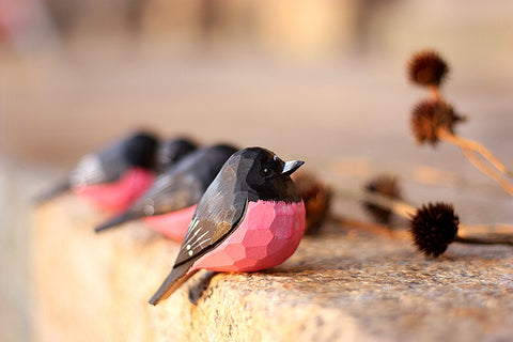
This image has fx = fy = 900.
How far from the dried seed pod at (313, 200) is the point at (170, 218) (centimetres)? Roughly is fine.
Looks like 5 centimetres.

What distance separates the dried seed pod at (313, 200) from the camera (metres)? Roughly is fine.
That's 0.32 metres.

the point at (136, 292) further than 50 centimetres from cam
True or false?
False

